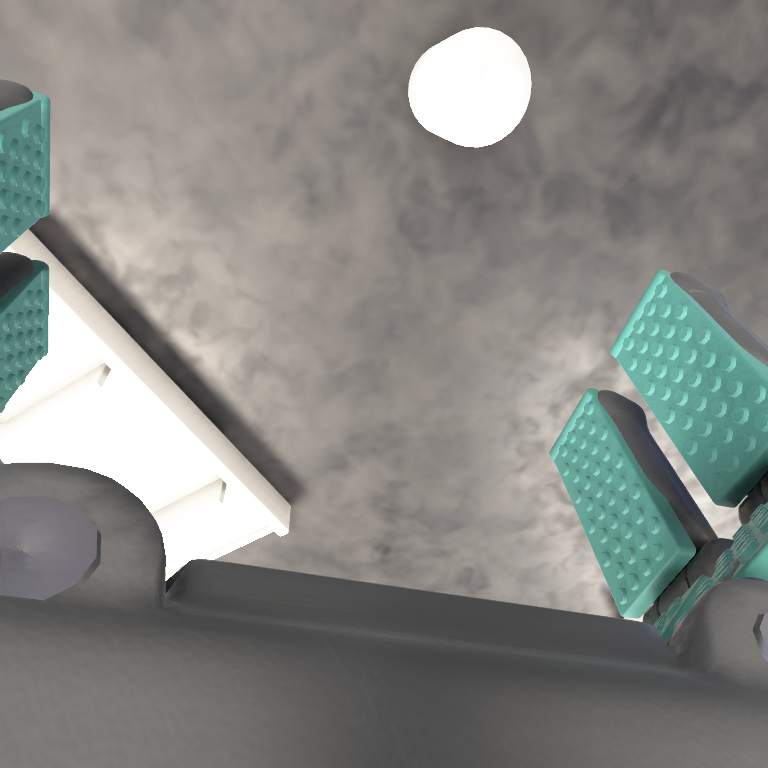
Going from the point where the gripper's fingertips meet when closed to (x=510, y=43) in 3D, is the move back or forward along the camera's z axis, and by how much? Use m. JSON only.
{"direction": "forward", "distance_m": 0.209}

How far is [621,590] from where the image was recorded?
4.63 inches

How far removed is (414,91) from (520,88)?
11.8 cm

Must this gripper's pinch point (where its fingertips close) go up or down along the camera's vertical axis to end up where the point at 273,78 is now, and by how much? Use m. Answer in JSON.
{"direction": "up", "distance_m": 0.191}

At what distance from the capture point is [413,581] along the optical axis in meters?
0.73

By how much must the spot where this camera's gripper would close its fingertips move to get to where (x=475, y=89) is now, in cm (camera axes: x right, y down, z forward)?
(5.0, -12.5, 17.6)

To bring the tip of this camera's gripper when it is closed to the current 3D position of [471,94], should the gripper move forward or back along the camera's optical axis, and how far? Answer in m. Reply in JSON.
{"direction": "forward", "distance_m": 0.186}

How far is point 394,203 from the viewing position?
1.585ft

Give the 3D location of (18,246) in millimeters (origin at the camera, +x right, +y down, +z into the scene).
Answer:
(-260, -98, 454)

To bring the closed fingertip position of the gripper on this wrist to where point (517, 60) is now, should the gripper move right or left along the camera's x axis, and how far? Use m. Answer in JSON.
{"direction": "right", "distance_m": 0.077}

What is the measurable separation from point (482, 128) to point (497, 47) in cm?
3.9

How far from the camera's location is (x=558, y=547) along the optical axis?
71.3 cm

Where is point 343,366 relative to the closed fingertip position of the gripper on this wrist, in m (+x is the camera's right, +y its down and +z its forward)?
(-0.029, 0.000, 0.434)

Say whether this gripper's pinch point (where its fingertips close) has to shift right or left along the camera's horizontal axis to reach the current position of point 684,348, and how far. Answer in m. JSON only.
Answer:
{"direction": "right", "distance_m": 0.061}

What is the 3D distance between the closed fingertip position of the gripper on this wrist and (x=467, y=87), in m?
0.23

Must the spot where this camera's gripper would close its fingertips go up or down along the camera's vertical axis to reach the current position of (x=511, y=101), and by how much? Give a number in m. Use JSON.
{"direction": "up", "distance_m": 0.117}

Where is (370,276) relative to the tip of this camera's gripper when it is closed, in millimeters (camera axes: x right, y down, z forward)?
(-4, -72, 387)

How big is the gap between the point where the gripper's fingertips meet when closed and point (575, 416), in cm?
5.7

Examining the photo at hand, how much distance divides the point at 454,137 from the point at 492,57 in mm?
49

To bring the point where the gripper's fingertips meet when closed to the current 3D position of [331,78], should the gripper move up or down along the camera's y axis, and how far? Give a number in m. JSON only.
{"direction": "up", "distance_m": 0.192}
